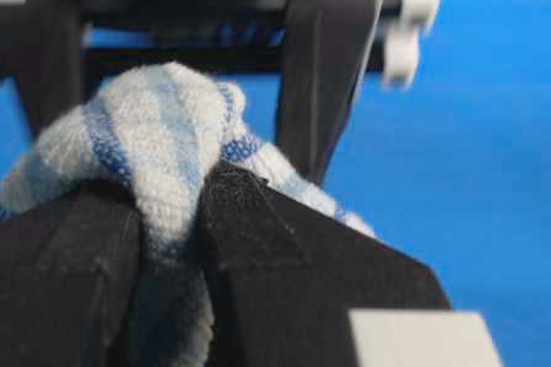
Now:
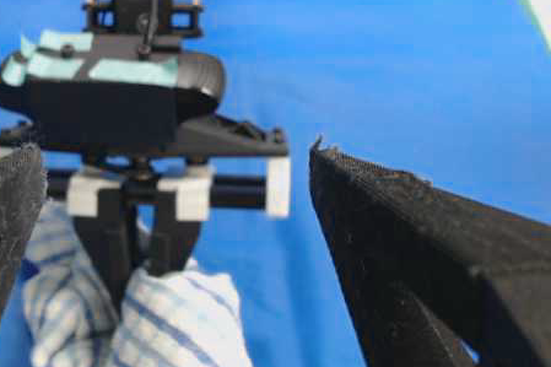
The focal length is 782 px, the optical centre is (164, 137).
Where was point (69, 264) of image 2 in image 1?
hidden
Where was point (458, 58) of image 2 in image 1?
[511, 80]
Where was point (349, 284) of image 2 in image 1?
on the gripper
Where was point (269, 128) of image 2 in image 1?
hidden
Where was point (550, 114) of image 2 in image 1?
out of view
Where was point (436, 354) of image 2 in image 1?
on the gripper
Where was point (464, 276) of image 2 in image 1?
on the gripper
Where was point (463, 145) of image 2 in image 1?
[516, 183]
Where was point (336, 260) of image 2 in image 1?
on the gripper
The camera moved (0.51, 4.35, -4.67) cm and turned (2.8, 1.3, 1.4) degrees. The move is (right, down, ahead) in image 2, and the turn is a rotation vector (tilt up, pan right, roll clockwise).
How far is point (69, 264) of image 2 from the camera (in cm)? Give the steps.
In image 1: hidden, so can't triangulate
Depth ~ 42.5 cm
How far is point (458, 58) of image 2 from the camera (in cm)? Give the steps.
In image 1: (511, 80)
Lens distortion: small
Corrected for the turn = (511, 80) rotated by (-2.8, -1.3, -1.4) degrees = (488, 111)
Disparity in y = 111 - 58 = 53 px
Pixels from centre = 111 - 137 = -26 px
Depth = (focal length * move down - pixels from centre * move ahead) / disparity = (782 * 4.35 - (-26) * (-4.67)) / 53 = (3401.7 - 121.42) / 53 = 3280.28 / 53 = 61.9 cm
